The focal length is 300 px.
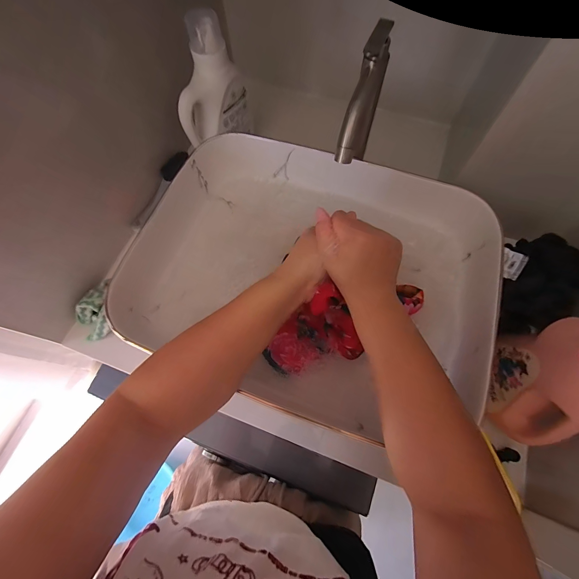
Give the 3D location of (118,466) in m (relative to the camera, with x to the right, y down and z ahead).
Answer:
(-0.151, 0.156, 0.263)

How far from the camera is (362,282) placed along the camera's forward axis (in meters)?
0.302

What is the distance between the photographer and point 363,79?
1.201 ft

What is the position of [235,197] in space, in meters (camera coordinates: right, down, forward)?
(-0.102, -0.176, 0.568)

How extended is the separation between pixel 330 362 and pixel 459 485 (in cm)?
20.9

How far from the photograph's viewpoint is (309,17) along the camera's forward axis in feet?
2.075

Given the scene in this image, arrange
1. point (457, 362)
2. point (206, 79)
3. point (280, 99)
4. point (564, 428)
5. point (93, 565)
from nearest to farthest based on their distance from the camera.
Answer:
point (93, 565), point (564, 428), point (457, 362), point (206, 79), point (280, 99)

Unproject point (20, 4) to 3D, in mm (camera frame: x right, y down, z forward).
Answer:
(-356, -377, 394)

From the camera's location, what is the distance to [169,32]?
0.588m

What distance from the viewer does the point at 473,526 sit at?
0.231 meters

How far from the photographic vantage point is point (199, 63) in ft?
1.563

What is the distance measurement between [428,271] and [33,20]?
0.692 metres

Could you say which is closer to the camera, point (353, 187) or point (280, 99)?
point (353, 187)

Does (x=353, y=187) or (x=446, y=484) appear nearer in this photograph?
(x=446, y=484)

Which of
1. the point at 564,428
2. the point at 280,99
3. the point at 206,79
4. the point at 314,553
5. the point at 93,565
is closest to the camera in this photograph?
the point at 93,565

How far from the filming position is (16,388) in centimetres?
129.4

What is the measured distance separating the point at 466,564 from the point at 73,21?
81.1 centimetres

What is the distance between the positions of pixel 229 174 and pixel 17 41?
32.5cm

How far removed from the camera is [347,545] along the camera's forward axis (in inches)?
18.29

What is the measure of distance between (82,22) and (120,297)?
445mm

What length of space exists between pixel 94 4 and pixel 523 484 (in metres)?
0.980

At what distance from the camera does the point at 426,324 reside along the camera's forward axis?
17.96 inches

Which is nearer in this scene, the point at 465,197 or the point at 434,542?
the point at 434,542
